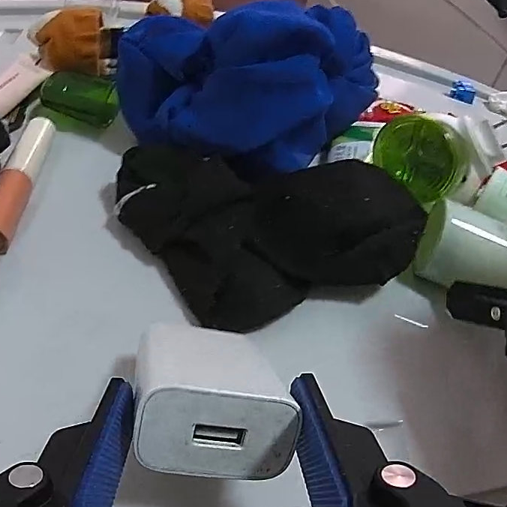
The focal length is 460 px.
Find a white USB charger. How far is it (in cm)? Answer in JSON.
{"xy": [211, 418], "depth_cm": 10.0}
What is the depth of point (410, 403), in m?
0.172
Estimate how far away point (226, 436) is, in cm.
10.3
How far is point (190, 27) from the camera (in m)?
0.205
